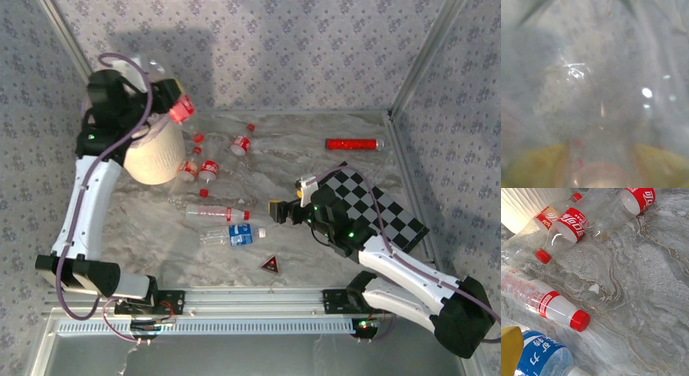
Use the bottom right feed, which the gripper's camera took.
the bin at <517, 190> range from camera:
37.4 centimeters
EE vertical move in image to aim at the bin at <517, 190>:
Up
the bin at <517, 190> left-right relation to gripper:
Left
